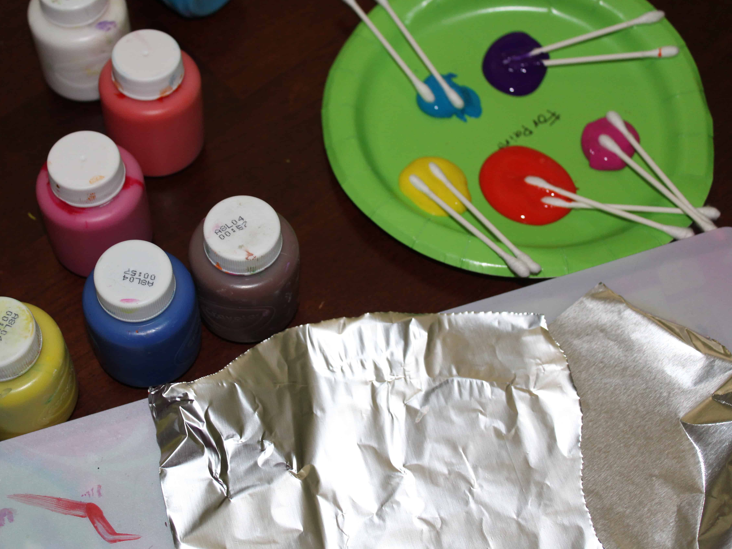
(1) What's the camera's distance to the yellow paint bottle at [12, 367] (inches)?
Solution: about 17.3in
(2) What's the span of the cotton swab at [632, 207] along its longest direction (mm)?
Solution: about 79mm
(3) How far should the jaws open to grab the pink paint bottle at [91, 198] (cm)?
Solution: about 4.5cm
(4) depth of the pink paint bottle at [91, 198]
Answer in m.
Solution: about 0.471m
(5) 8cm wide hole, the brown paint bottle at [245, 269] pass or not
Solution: yes
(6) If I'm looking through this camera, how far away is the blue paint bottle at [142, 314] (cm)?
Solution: about 45.1cm
